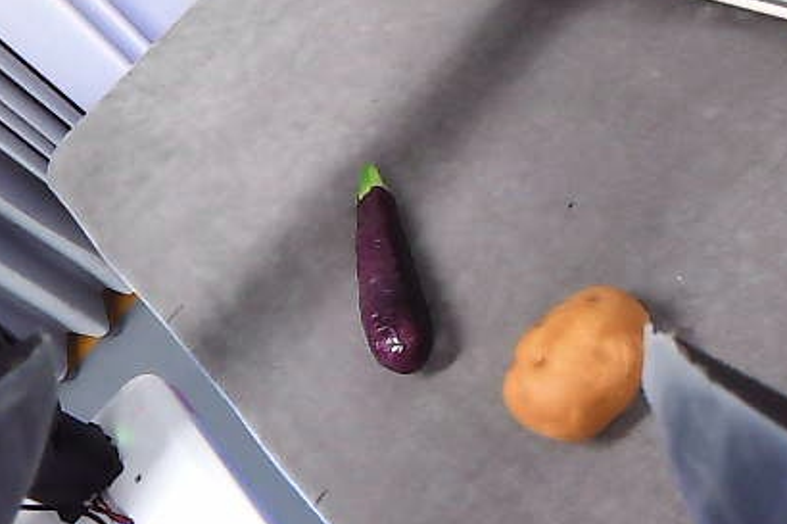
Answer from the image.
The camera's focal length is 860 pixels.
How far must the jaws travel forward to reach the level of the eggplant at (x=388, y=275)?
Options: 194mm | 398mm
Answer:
398mm
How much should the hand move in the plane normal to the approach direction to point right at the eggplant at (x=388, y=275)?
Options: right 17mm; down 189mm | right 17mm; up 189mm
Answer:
right 17mm; down 189mm
